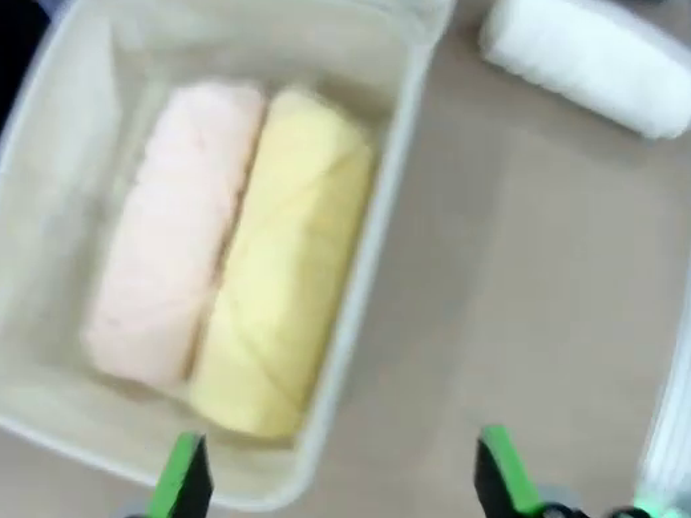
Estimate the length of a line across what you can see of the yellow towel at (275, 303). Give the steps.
True span ≈ 22.0 cm
Edge pixels: (237, 432), (334, 106)
Span in the image = √((334 − 237)² + (432 − 106)²) = 340 px
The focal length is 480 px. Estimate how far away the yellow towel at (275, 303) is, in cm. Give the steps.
Distance = focal length × true span ÷ span in the image = 480 × 22.0 ÷ 340 = 31.1 cm
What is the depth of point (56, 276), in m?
0.313
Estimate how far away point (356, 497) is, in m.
0.364
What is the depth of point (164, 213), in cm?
30.1
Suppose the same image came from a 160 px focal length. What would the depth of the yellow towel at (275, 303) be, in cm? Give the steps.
Distance = focal length × true span ÷ span in the image = 160 × 22.0 ÷ 340 = 10.4 cm
